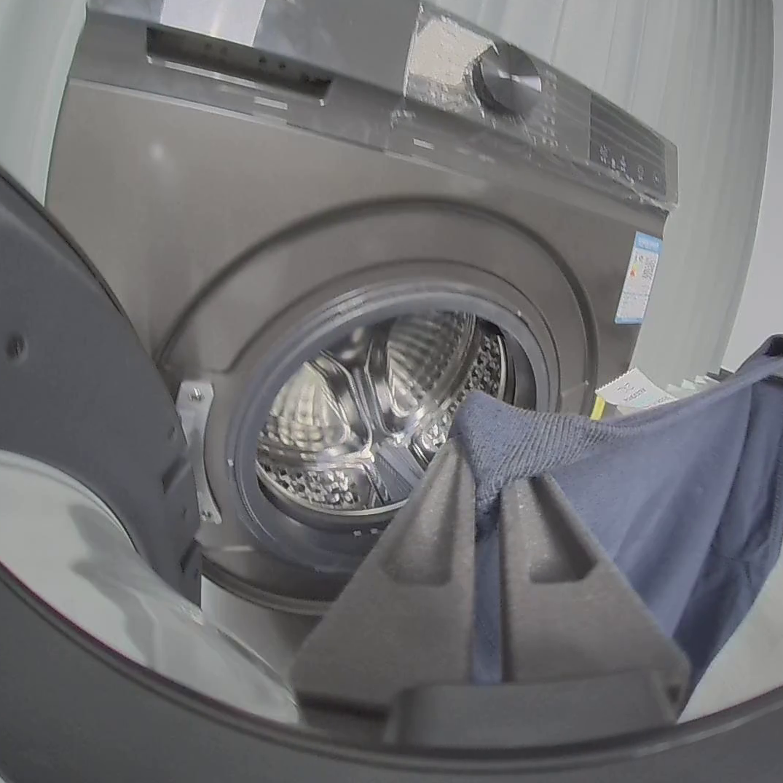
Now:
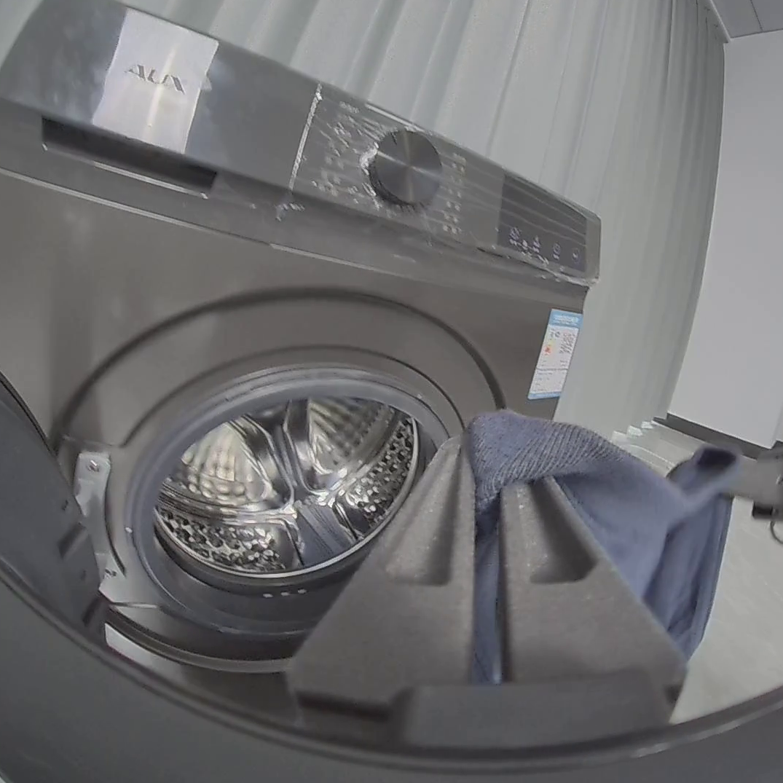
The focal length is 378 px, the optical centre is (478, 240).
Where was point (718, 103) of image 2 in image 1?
[768, 48]
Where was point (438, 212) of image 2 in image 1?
[537, 125]
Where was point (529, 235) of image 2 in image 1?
[616, 154]
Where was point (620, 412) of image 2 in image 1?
[675, 364]
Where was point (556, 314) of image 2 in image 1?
[639, 237]
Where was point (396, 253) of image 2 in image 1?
[500, 163]
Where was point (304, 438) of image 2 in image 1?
[383, 380]
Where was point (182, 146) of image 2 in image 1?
[295, 51]
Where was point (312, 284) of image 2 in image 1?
[422, 193]
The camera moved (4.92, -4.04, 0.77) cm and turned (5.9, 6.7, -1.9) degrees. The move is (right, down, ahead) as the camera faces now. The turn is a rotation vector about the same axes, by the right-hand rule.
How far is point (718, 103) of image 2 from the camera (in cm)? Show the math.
Match in image 1: (768, 48)
Lens distortion: too large to triangulate
Depth ~ 231.5 cm
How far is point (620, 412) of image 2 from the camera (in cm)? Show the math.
Match in image 1: (675, 364)
Lens distortion: too large to triangulate
Depth ~ 181.7 cm
